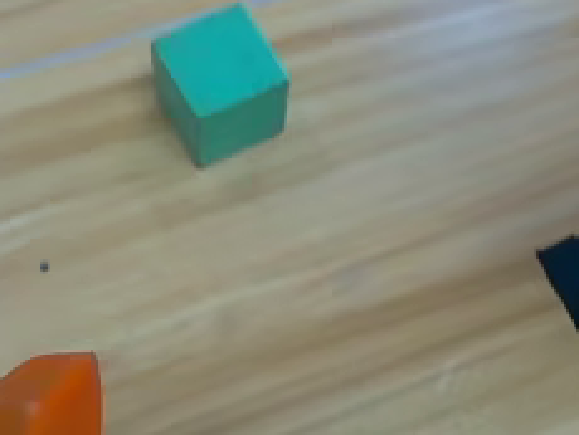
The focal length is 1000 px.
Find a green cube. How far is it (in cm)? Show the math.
Position in the image: (220, 81)
Edges: (193, 21), (251, 147)
Size in the image = √((251 - 193)² + (147 - 21)²) = 139 px
Actual size ≈ 5.4 cm
Depth = focal length × actual size / size in the image = 1000 × 5.4 / 139 = 38.8 cm
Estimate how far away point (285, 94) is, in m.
0.39
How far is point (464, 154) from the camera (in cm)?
42.5
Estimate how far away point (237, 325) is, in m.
0.39
